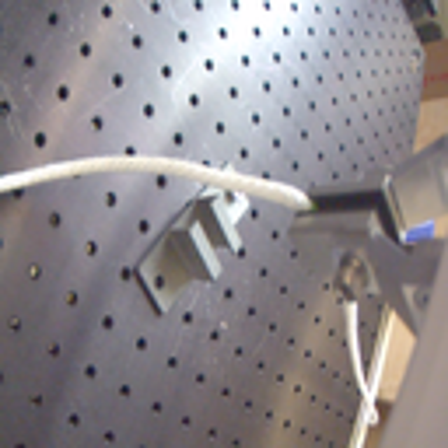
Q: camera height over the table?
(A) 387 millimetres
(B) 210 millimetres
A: B
